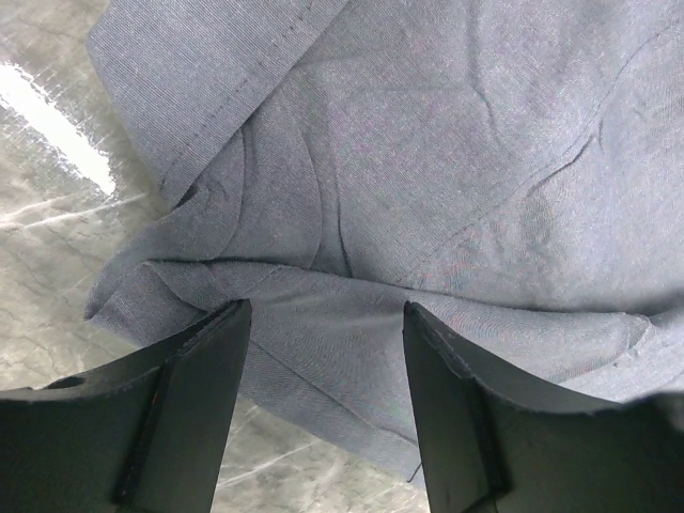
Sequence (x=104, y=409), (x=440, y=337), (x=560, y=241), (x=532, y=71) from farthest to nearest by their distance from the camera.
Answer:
(x=560, y=241)
(x=532, y=71)
(x=440, y=337)
(x=104, y=409)

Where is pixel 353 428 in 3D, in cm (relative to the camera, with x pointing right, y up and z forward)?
(0.6, -7.5, 18.6)

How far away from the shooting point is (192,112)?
0.116 metres

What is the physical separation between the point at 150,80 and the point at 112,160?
0.028 metres

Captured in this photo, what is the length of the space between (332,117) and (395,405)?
0.411ft

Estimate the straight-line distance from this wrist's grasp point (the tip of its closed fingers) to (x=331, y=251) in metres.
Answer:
0.021

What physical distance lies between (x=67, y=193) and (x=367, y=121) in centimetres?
9.5

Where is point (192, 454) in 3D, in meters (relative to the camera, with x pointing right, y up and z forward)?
(-0.035, -0.046, 0.098)

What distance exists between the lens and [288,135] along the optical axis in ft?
0.430

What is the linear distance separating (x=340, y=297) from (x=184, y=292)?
0.055 m

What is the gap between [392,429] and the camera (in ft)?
0.631

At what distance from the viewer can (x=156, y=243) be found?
0.126 m

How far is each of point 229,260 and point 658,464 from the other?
123mm

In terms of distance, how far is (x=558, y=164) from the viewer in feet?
0.540

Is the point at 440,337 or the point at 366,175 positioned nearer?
the point at 440,337

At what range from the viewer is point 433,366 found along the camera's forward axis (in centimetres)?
10.1

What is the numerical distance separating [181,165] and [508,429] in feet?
0.349

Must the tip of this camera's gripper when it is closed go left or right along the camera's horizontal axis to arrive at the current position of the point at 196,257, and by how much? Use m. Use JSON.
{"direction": "left", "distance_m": 0.040}

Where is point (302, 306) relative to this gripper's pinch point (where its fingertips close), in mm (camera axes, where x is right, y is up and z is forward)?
(-8, 1, 3)

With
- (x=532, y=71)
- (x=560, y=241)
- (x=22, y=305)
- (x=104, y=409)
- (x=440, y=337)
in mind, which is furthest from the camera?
(x=560, y=241)

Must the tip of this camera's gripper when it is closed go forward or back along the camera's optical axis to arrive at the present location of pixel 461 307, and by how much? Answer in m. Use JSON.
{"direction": "forward", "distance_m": 0.025}

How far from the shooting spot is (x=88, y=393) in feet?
0.213

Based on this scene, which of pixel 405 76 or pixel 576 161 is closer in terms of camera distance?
pixel 405 76

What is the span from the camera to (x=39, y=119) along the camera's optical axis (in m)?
0.113

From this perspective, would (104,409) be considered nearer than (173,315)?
Yes

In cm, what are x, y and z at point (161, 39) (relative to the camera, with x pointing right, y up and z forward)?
(-4.6, 5.7, 10.8)

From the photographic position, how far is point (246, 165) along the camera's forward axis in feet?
0.428
